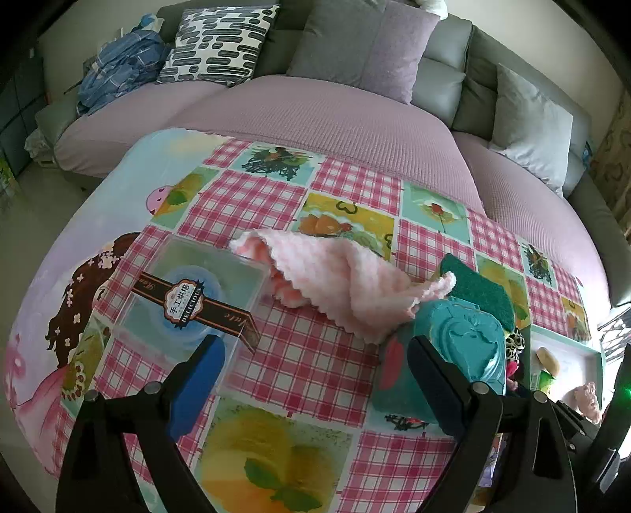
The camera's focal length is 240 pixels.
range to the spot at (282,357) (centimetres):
19.5
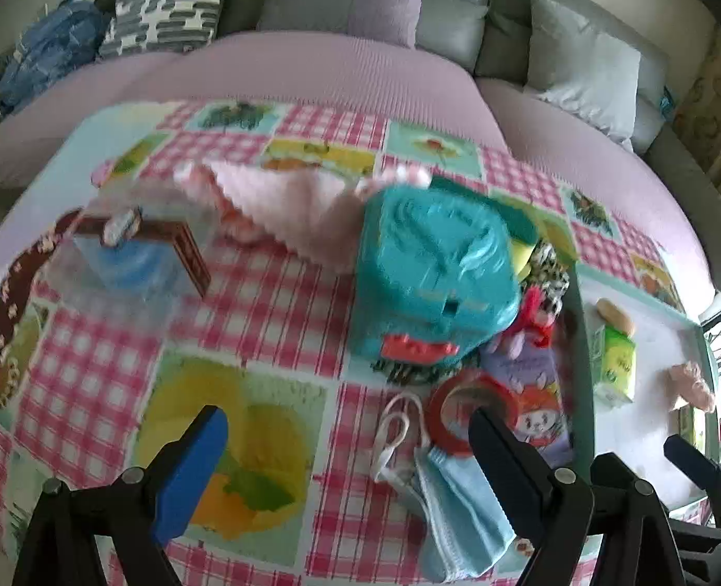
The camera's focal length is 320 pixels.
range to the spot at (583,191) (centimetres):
38.1
